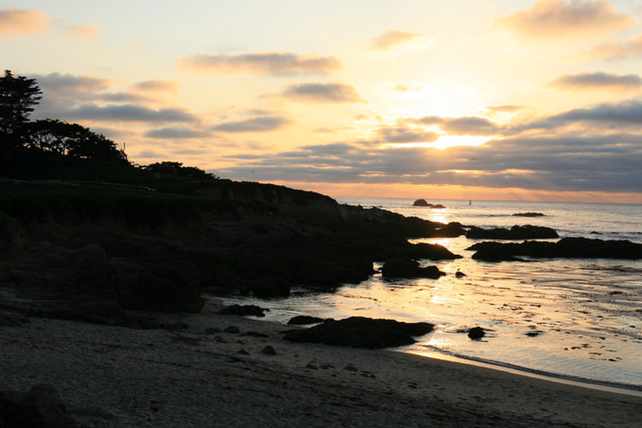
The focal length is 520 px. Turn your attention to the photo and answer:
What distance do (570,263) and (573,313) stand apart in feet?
87.9

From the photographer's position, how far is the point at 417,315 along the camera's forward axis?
76.2 ft

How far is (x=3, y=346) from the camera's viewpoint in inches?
425

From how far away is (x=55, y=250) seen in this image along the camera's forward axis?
21172 millimetres

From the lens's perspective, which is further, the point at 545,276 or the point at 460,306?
the point at 545,276

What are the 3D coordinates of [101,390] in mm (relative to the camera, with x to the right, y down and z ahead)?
(-3825, 3079, 9125)

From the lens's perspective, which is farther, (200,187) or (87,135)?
(87,135)

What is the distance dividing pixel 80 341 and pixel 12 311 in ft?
10.0

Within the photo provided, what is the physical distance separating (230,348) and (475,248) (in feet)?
152

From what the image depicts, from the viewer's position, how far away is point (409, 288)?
31.8 m

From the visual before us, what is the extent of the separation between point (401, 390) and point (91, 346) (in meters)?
7.44

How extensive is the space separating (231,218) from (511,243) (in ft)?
106

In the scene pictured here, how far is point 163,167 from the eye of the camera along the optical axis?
72375 millimetres

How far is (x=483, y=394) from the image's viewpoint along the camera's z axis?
12.7m

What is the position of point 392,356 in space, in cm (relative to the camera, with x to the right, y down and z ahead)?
(218, 435, 1599)

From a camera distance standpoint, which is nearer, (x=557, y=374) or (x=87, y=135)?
(x=557, y=374)

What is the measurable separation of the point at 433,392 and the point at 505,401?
1.66 metres

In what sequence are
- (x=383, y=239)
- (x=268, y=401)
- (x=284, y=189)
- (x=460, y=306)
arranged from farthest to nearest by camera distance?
(x=284, y=189) > (x=383, y=239) > (x=460, y=306) > (x=268, y=401)

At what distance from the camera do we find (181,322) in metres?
18.9

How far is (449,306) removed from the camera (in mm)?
25453

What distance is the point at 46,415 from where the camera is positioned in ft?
22.0

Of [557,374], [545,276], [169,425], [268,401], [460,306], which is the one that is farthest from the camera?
[545,276]

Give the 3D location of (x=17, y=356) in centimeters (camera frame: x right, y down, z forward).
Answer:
(-594, 279, 1025)
